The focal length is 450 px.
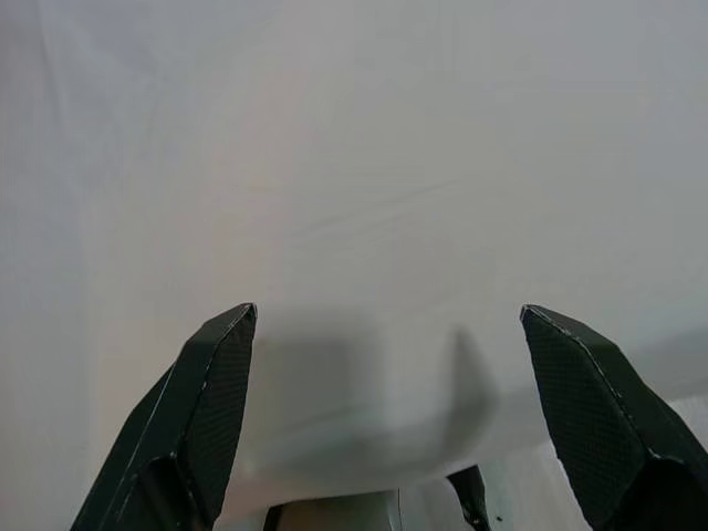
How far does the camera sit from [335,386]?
0.157m

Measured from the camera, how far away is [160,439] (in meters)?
0.067

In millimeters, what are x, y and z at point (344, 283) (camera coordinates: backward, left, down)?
(-165, 4, 9)

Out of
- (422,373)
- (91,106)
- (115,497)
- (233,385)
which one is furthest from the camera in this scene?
(91,106)

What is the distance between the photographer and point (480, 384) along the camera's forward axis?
0.157 metres

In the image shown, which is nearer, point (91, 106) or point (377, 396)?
point (377, 396)

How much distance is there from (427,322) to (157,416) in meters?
0.105

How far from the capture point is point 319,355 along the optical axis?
0.158 meters

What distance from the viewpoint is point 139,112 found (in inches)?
8.43

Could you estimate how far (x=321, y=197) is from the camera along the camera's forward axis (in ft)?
0.584

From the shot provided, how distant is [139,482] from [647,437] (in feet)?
0.240

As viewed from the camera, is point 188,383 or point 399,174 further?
point 399,174

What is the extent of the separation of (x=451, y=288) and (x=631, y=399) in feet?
0.295

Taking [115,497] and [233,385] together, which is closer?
[115,497]

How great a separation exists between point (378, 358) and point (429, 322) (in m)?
0.022

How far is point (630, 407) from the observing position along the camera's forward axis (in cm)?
7.0

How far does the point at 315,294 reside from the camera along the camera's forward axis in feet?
0.543

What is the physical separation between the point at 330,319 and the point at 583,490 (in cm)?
9.7

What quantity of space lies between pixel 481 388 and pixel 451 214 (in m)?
0.064

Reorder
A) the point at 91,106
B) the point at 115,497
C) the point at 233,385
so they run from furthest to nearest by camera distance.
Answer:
the point at 91,106 > the point at 233,385 > the point at 115,497

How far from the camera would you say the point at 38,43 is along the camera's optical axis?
232 millimetres

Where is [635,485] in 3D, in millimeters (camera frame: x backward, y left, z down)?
(-67, -42, 34)

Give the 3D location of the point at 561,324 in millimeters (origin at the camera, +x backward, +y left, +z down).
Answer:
(-94, -43, 13)
